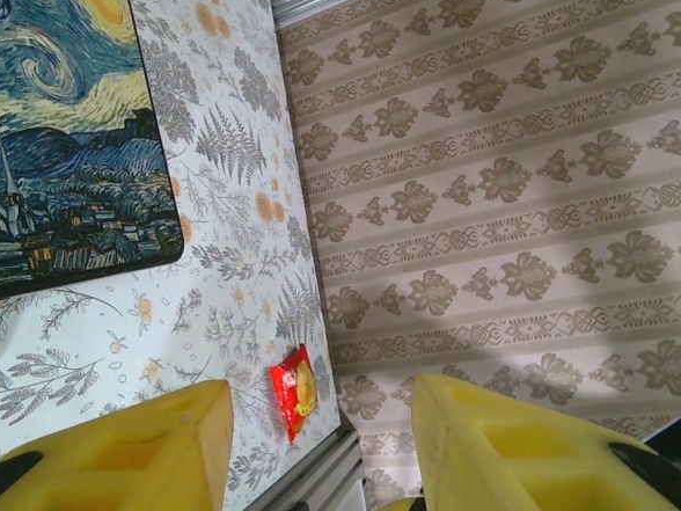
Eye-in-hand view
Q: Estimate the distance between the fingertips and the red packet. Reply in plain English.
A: Distance from the fingertips to the red packet: 17 inches.
